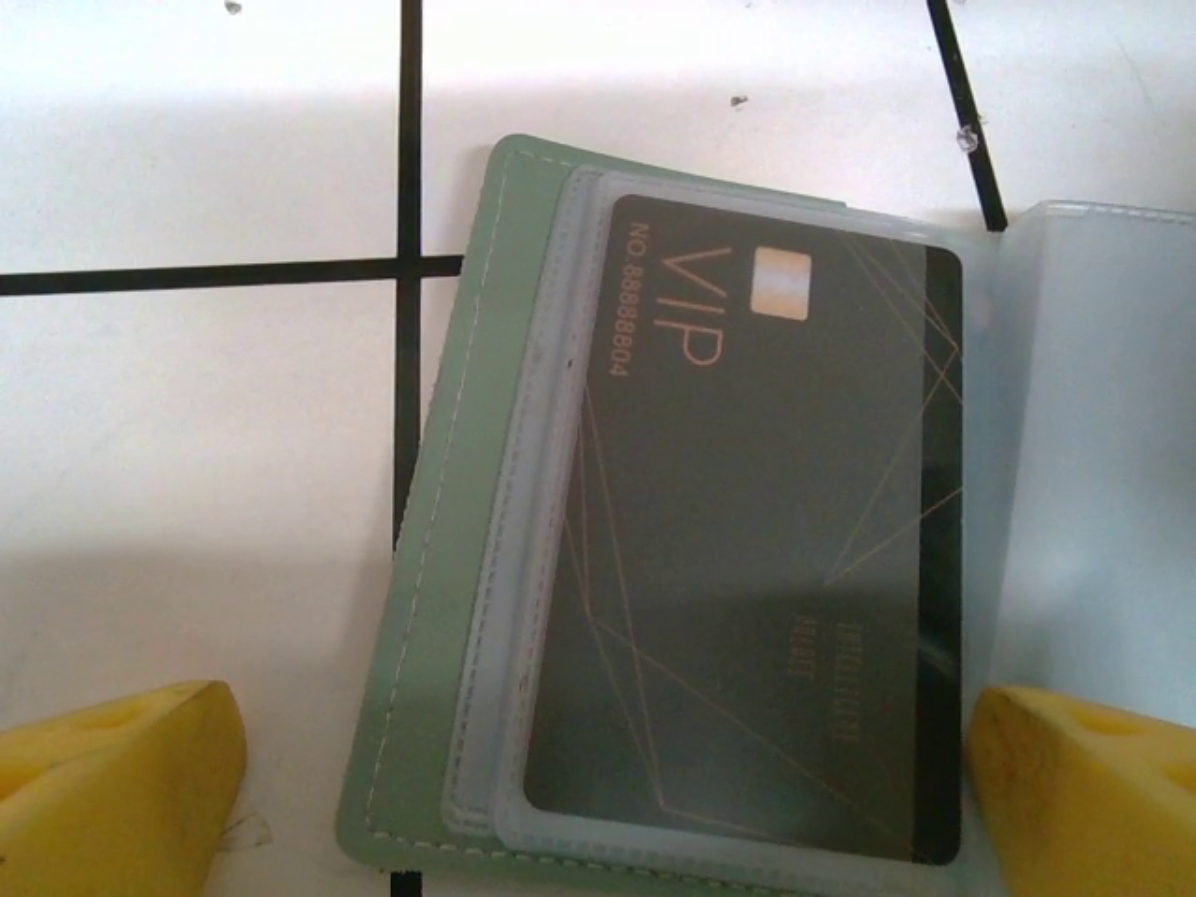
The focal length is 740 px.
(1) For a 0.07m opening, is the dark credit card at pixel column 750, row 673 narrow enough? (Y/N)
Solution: Y
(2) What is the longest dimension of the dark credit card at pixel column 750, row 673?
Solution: Around 9cm, longest side.
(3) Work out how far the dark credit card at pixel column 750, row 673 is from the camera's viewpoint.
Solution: Approximately 9cm.
